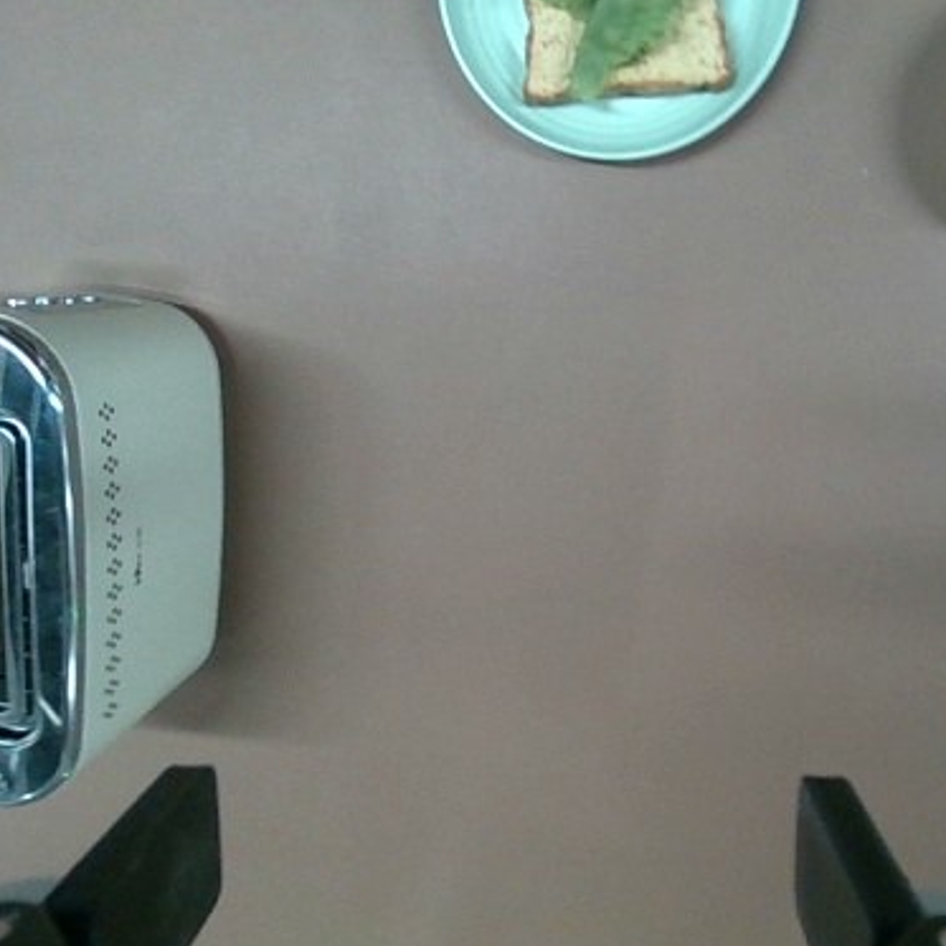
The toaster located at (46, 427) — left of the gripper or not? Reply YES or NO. YES
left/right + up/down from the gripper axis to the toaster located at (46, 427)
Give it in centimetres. left 23.0; up 5.1
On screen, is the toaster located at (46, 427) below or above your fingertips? above
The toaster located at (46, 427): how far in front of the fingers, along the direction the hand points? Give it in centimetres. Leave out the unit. 28.9
